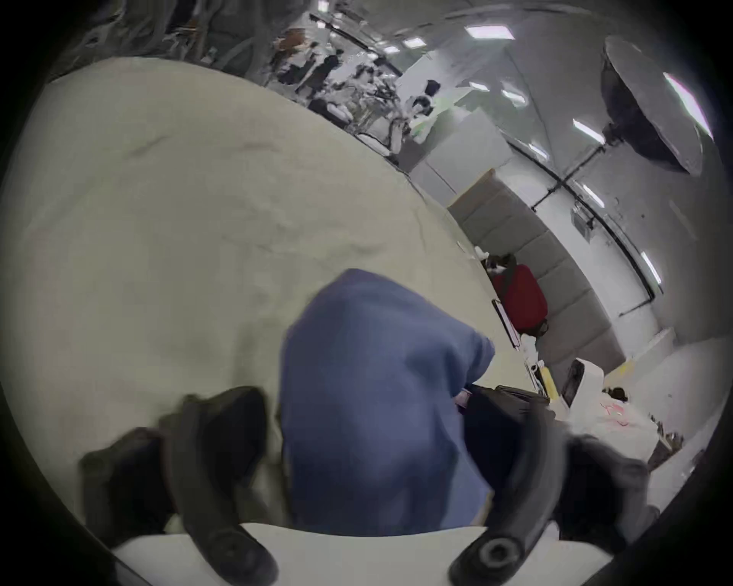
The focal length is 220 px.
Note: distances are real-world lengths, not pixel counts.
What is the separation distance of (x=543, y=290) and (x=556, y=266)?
11.3 cm

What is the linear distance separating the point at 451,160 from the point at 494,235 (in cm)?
246.8

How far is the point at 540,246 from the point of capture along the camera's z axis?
2.319 ft

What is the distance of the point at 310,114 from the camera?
542mm

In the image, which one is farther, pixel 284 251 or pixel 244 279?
pixel 284 251

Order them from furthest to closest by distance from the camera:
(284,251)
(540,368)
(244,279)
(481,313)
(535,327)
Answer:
(535,327)
(540,368)
(481,313)
(284,251)
(244,279)

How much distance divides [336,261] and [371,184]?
0.30 m

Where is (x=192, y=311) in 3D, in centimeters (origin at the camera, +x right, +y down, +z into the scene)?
(-9.0, 0.9, 8.9)

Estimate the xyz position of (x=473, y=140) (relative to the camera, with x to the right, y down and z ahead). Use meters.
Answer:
(1.496, -2.174, 2.343)

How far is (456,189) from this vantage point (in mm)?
2975

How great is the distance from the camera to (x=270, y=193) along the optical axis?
7.32 inches

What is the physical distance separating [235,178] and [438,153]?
3215mm

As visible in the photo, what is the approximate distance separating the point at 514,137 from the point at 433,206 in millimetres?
8083

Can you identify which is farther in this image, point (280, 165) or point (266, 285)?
point (280, 165)

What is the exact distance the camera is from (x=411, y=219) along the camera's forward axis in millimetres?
460

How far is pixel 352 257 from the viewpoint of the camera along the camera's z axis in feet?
0.71

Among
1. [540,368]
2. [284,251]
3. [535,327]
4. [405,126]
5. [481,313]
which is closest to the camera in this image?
[284,251]

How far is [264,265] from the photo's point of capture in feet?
0.46

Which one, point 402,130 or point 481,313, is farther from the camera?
point 402,130

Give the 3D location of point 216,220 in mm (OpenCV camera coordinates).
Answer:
(-109, -53, 127)

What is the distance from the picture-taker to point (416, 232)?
0.42 m

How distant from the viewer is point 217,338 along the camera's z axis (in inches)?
3.65

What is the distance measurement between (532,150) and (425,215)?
328.24 inches
